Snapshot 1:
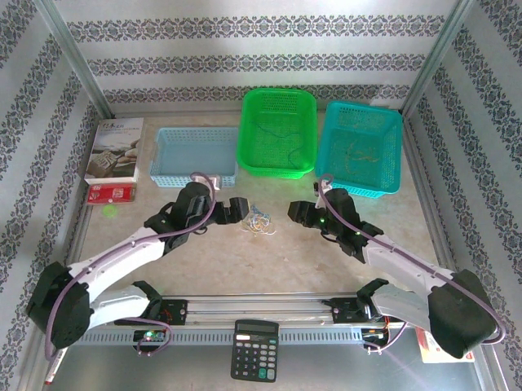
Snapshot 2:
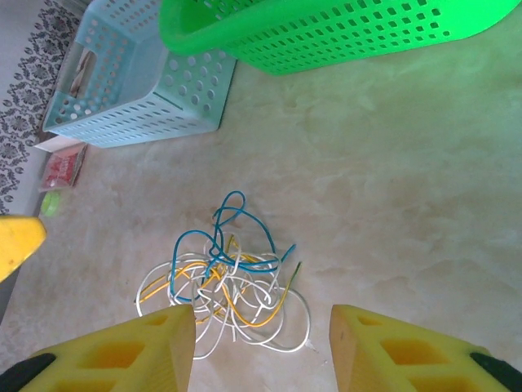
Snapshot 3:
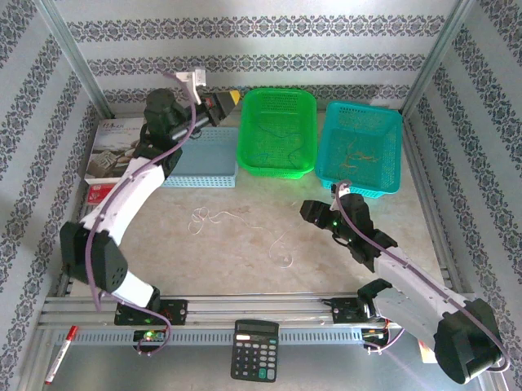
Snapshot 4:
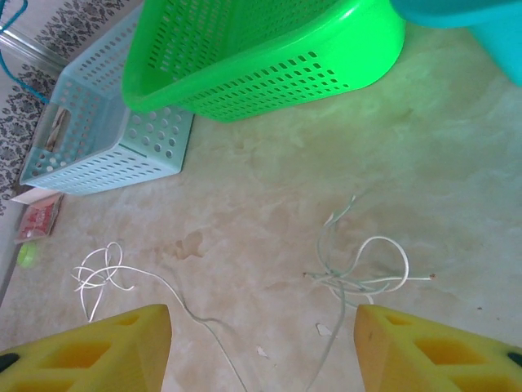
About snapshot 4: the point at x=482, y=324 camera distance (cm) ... 15.7
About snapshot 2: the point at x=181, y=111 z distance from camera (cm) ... 28.5
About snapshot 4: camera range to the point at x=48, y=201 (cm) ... 59.2
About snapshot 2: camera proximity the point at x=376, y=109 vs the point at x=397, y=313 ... point at x=397, y=313
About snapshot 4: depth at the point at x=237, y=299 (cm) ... 25.6
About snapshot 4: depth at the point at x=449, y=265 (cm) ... 17.4
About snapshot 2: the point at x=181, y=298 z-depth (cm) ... 28.2
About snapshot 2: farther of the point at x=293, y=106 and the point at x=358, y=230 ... point at x=293, y=106
